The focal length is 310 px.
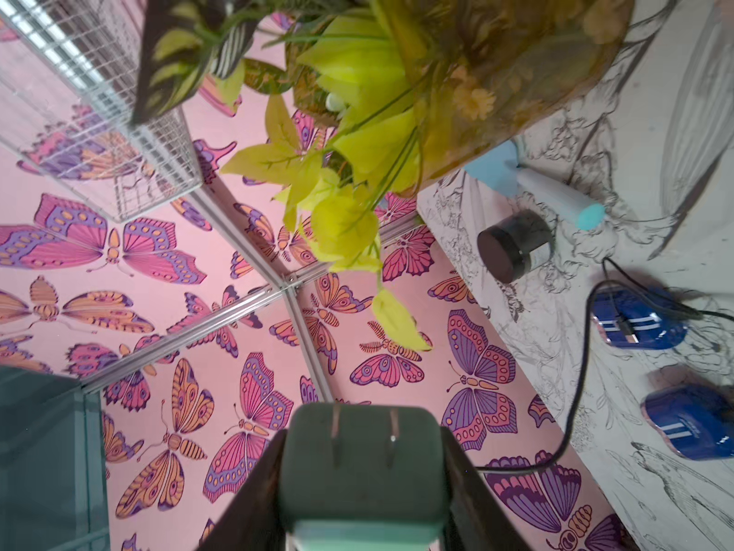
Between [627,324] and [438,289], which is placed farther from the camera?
[438,289]

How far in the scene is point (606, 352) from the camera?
1.219 feet

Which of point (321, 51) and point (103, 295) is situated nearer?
point (321, 51)

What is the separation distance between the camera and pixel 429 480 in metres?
0.07

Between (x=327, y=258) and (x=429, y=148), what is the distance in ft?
0.33

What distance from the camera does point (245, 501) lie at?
6.8cm

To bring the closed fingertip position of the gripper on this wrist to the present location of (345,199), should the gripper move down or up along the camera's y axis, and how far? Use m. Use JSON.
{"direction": "up", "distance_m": 0.095}

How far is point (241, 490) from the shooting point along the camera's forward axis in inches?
2.79

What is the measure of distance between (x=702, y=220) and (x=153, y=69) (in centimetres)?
33.2

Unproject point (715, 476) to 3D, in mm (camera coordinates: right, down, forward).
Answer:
(335, 180, 307)

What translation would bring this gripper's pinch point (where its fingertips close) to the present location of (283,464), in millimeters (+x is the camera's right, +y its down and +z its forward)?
(-19, -7, -22)

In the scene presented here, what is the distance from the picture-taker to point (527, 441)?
2.134ft

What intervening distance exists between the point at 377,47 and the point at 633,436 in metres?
0.50

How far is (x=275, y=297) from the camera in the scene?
829 millimetres

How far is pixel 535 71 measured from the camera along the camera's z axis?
202 millimetres

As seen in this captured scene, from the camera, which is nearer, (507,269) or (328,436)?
(328,436)

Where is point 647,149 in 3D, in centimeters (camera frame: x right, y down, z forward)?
(20.9, -8.7, 23.3)

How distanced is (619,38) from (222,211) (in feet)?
1.75

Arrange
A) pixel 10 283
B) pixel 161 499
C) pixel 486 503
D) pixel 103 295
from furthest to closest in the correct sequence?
pixel 161 499, pixel 103 295, pixel 10 283, pixel 486 503

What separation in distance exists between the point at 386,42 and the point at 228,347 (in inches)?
30.98

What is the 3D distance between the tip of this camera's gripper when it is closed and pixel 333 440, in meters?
0.03

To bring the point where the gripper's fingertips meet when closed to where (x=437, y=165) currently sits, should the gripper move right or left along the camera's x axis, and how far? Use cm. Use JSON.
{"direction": "right", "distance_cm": 5.1}

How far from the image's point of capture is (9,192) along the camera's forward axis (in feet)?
1.29

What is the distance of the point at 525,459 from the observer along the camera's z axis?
63.9cm

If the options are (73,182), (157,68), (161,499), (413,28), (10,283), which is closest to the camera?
(157,68)

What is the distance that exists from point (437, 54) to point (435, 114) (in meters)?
0.03

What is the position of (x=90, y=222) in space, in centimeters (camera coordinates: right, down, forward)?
(-43.4, -7.8, 47.6)
